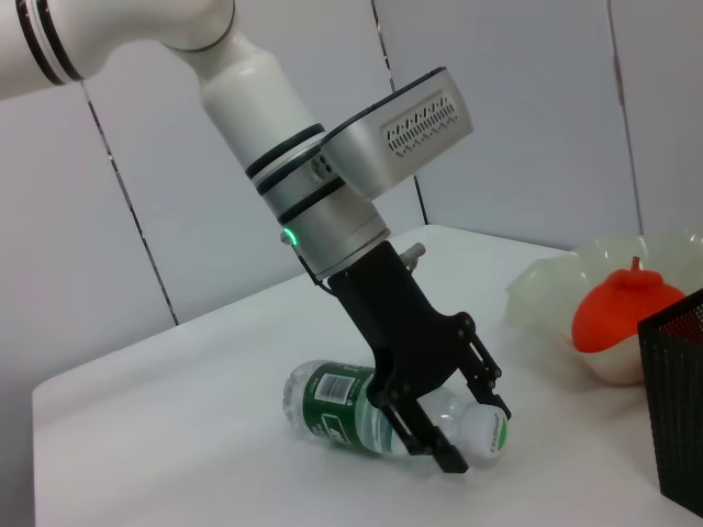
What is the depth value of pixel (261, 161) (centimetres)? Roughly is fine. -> 39 cm
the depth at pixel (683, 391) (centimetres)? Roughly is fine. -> 33 cm
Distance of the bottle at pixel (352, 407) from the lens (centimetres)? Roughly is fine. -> 47 cm
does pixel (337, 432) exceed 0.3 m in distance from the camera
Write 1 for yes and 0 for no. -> 1
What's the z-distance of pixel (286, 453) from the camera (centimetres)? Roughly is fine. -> 52 cm
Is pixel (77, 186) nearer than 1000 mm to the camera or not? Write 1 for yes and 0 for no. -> 1
